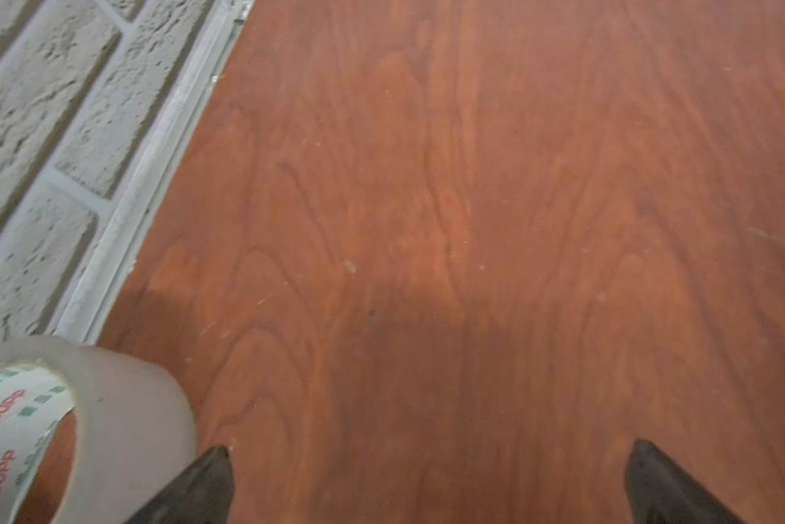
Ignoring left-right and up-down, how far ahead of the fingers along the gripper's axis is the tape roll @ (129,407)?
Approximately 44 millimetres.

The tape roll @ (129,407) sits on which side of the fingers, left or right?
Left.

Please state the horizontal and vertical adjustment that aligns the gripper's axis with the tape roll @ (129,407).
Left by 115 millimetres, down by 36 millimetres.

